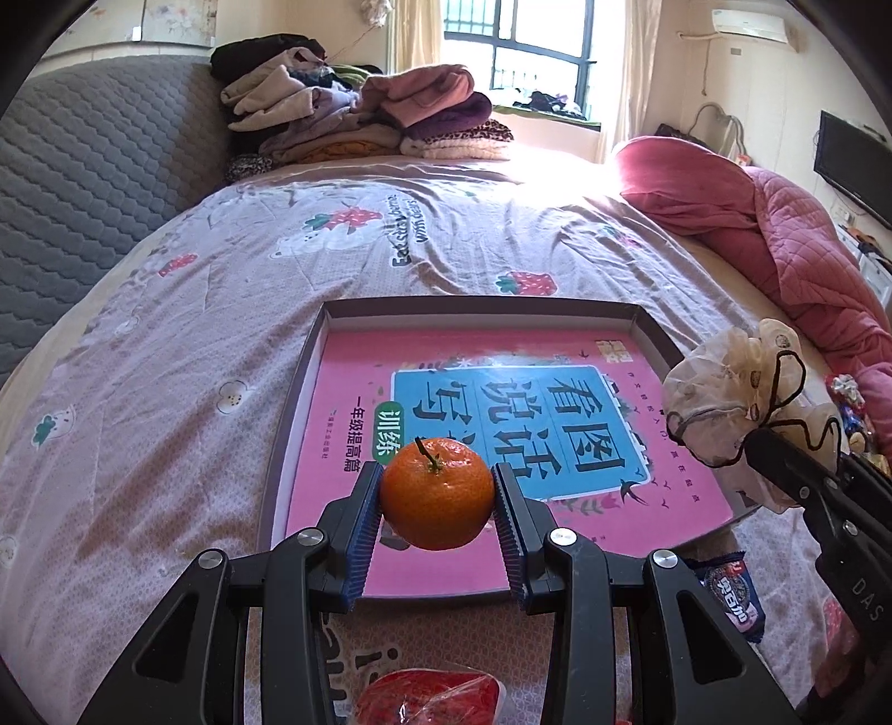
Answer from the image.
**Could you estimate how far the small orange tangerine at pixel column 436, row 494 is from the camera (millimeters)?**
98 mm

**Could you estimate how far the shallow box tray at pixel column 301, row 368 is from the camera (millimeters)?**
223 mm

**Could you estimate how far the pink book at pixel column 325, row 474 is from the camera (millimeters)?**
193 mm

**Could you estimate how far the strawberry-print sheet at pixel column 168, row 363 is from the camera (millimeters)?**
245 mm

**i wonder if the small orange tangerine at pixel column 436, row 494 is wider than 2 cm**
yes

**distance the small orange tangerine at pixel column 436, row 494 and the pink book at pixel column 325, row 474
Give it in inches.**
4.7 in

